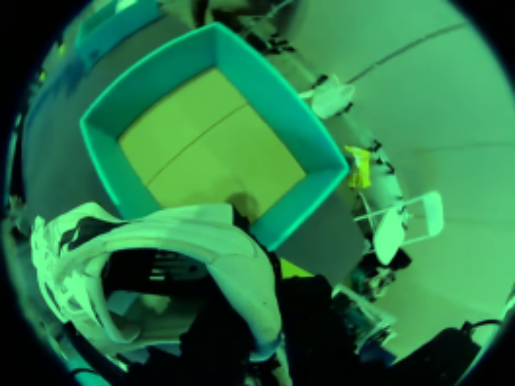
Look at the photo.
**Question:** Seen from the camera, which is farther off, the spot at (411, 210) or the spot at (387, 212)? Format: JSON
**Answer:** {"result": "spot at (411, 210)"}

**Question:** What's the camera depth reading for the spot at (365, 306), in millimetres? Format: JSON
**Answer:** {"result_mm": 920}

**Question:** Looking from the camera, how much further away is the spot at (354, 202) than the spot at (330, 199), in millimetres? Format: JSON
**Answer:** {"result_mm": 983}

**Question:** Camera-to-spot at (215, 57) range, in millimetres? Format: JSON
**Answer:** {"result_mm": 269}

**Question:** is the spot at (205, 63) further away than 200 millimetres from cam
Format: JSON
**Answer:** {"result": true}

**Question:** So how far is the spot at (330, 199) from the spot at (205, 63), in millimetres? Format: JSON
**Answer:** {"result_mm": 451}

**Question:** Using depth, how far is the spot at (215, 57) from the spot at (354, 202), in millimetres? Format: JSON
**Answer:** {"result_mm": 1479}

